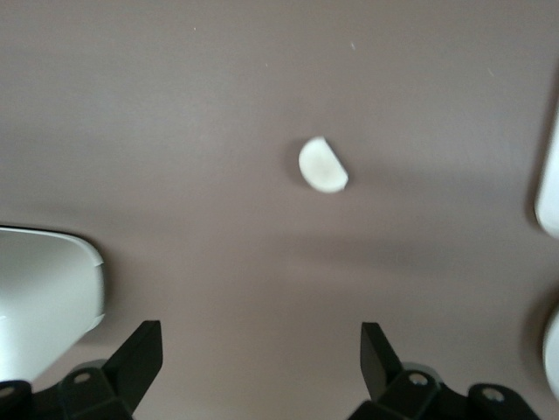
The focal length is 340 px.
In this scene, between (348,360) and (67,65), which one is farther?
(348,360)

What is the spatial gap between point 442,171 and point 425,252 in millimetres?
102

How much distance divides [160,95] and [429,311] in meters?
0.432

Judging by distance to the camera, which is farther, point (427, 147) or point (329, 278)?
point (329, 278)

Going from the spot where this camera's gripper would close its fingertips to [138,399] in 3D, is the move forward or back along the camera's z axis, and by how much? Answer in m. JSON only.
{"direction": "back", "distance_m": 0.034}

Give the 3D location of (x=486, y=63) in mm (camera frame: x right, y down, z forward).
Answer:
(235, -172, 384)

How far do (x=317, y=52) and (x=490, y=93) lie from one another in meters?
0.207

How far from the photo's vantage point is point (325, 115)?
0.397 m

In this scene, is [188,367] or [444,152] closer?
[444,152]

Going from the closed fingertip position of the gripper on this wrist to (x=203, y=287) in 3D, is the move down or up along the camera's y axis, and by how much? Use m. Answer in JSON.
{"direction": "down", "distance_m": 0.033}

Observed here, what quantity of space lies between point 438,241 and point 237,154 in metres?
0.273

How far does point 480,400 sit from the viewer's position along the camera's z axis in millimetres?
94

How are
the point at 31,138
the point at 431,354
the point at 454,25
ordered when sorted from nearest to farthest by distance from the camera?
the point at 454,25
the point at 31,138
the point at 431,354

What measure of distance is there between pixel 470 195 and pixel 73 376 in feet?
1.424

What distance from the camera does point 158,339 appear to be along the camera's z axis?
14.8 centimetres

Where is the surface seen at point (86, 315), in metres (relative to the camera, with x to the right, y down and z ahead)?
(-0.235, 0.121, 0.401)

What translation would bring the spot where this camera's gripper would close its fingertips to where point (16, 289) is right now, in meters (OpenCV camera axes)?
(-0.231, 0.006, 0.140)

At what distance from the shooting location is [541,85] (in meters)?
0.388

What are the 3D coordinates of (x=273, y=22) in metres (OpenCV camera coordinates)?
(-0.009, -0.215, 0.378)

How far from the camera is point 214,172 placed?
411mm

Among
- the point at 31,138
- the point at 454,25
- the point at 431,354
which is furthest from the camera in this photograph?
the point at 431,354

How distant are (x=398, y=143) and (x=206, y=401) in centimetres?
43.0

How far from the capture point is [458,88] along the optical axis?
1.280 ft

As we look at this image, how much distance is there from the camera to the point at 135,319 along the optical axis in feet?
1.477

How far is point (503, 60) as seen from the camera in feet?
1.259

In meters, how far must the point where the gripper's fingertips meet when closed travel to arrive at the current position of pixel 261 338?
0.308

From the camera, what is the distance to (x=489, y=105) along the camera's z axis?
0.393 metres
